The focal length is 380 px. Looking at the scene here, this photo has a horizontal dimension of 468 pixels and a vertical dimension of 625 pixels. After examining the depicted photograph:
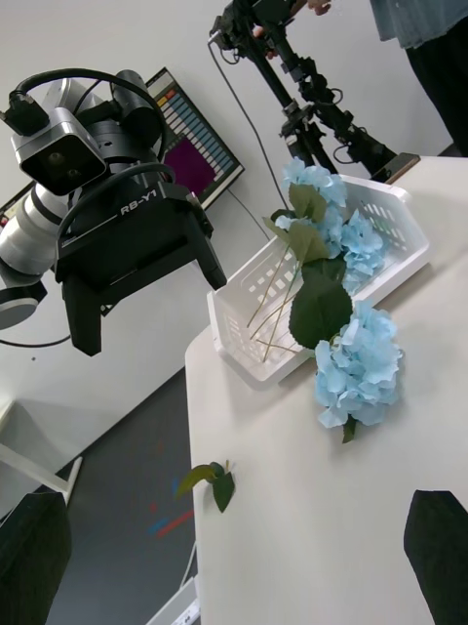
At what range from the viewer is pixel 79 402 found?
2.773 meters

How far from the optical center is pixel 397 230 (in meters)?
0.612

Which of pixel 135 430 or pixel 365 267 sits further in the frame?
pixel 135 430

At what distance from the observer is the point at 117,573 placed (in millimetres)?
1773

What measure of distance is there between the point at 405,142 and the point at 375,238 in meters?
2.104

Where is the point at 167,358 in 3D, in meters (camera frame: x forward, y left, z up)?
(2.728, 0.439, -0.320)

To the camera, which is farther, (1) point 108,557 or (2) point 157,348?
(2) point 157,348

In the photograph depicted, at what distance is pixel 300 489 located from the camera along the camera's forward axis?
1.535 ft

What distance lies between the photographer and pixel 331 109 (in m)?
0.913

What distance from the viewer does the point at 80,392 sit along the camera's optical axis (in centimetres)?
273.8

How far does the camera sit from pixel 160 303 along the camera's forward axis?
2518mm

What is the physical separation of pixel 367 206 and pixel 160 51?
1837 mm

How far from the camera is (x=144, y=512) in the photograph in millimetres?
1949

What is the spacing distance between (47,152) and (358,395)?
38.0 cm

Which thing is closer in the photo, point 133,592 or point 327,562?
point 327,562

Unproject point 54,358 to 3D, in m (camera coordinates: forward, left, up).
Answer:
(2.589, 1.186, -0.305)

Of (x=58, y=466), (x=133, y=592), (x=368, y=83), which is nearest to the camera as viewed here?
(x=133, y=592)

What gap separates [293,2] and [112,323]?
2091mm

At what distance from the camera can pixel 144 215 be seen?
262 mm

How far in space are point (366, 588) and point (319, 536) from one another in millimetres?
71

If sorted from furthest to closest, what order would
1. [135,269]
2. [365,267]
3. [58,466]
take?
[58,466], [365,267], [135,269]

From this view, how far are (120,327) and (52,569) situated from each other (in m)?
2.566

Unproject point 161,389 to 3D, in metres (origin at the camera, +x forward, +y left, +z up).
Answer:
(2.821, 0.497, -0.553)
